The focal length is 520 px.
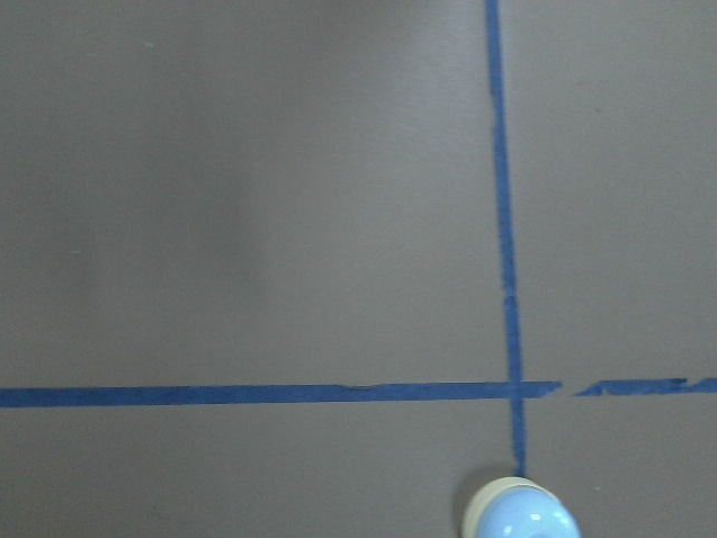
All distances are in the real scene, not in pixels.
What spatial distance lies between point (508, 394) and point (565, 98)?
8.40 inches

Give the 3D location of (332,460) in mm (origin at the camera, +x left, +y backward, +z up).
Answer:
(16, -316, -116)

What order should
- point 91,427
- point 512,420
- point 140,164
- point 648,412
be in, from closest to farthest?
point 91,427
point 140,164
point 512,420
point 648,412

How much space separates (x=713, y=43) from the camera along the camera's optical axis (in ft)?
1.33

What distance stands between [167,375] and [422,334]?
0.515ft

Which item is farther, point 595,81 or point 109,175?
point 595,81

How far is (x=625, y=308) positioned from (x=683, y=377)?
0.07m

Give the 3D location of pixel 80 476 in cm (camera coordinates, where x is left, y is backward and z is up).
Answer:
(15.5, -29.0, -11.6)

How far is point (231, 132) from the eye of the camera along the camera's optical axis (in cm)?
32.7

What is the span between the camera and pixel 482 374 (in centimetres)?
34.0

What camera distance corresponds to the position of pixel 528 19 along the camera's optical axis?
0.38m

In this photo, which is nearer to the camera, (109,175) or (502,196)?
(109,175)

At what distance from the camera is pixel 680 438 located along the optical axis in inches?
14.24

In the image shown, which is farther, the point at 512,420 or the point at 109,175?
the point at 512,420

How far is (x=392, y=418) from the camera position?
12.86 inches

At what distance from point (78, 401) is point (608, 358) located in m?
0.34

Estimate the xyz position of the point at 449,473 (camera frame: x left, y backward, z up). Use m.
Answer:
(-0.057, -0.329, -0.129)

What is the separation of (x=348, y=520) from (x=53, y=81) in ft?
1.03

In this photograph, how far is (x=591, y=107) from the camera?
379 mm

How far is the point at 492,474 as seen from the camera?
334 millimetres

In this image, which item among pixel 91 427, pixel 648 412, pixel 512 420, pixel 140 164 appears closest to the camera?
pixel 91 427

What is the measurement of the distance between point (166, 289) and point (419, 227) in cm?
16.3

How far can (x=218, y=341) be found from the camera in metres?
0.31
